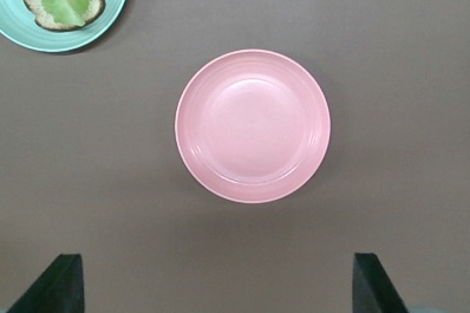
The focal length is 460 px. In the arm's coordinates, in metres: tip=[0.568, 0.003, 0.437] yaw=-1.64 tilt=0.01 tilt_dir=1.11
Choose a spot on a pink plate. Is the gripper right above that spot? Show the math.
Pink plate: pixel (253, 122)
Spot straight below the gripper: (243, 110)
Gap right in the image ≈ 0.012 m
Gap up in the image ≈ -0.015 m
Image right, in the arm's axes = (cos(yaw), sin(yaw)) = (cos(-1.64), sin(-1.64)) = (-0.069, -0.998)
Image up, in the arm's axes = (-sin(yaw), cos(yaw)) = (0.998, -0.069)
Move = gap right × image right + gap up × image up = 0.012 × (-0.069, -0.998) + (-0.015) × (0.998, -0.069) = (-0.016, -0.011) m
Goal = tip + move = (0.568, 0.003) + (-0.016, -0.011) = (0.552, -0.008) m
Distance to move = √((-0.016)² + (-0.011)²) = 0.019 m
Lined up (within 0.02 m)? 0.019 < 0.02, so yes
